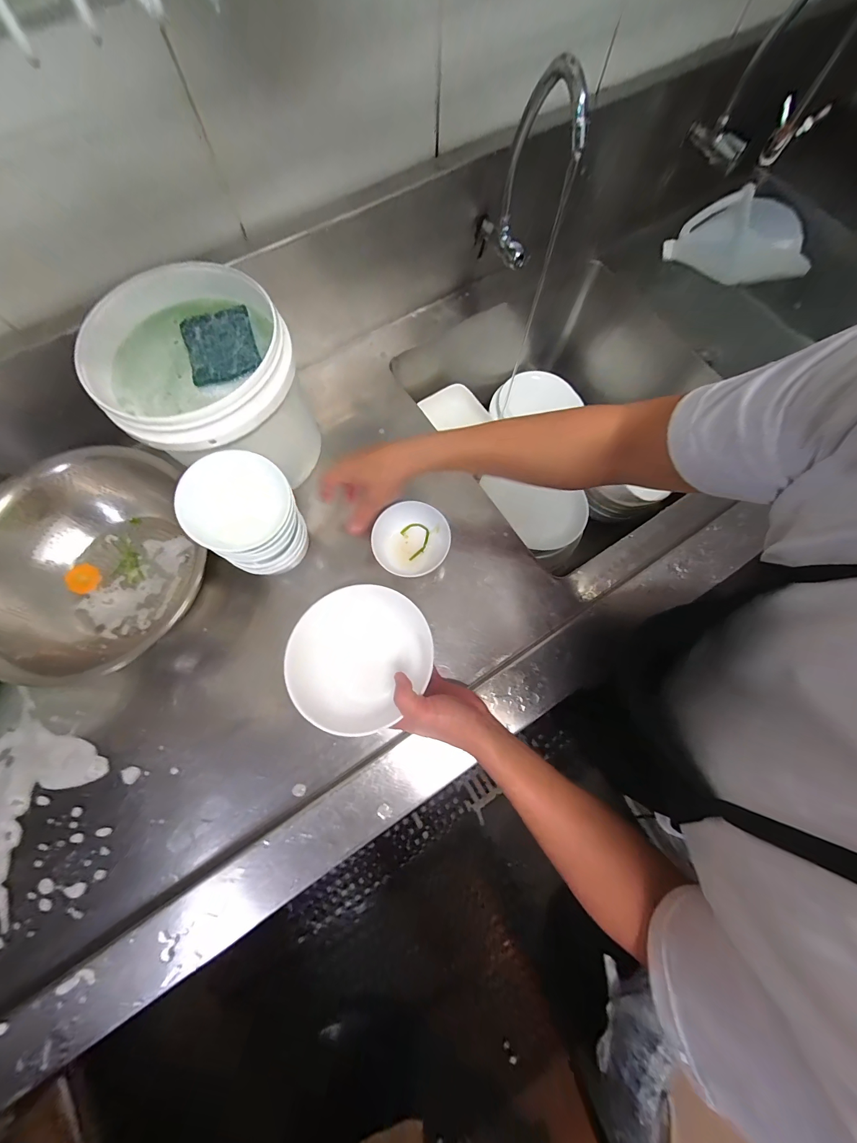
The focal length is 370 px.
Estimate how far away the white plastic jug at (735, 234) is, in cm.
72.5
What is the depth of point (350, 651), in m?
0.419
